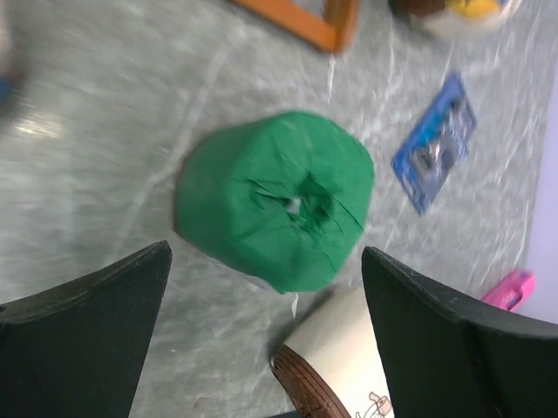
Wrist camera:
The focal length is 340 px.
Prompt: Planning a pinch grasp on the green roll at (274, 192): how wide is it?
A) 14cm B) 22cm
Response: A

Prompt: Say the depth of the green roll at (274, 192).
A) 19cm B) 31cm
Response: A

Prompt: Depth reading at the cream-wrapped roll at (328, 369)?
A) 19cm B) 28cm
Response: B

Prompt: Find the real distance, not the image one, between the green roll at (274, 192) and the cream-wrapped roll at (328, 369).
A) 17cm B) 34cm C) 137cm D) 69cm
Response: A

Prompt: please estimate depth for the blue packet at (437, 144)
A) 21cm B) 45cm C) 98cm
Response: B

